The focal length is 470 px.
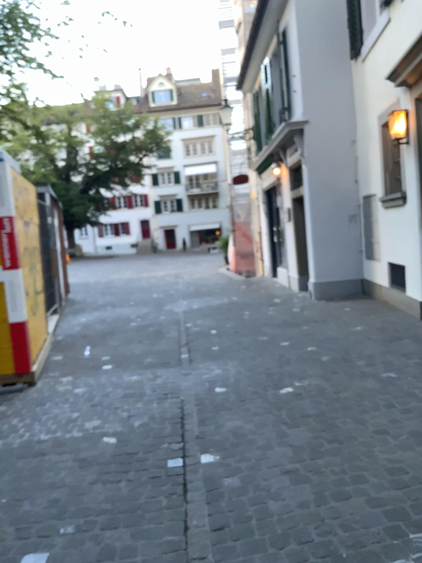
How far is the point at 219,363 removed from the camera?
15.8ft

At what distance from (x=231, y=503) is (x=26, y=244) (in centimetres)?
350

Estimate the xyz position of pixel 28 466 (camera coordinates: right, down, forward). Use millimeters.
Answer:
(-1096, 1153, 2867)

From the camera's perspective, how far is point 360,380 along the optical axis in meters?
3.68

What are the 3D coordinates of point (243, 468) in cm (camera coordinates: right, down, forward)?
(19, 106, 260)

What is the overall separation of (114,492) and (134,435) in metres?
0.71

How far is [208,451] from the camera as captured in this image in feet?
9.39

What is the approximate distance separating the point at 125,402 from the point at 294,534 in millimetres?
2137

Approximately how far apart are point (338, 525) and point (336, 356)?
96.1 inches

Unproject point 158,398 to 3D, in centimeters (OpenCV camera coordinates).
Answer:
(-43, 101, 391)

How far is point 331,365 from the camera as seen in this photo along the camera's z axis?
413 centimetres

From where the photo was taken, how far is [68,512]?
2.34 metres

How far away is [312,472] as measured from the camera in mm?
2447

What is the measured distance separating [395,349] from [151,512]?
2877 millimetres

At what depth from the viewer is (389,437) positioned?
270cm

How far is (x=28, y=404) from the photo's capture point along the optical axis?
3971 millimetres

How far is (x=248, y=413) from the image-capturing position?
11.0ft
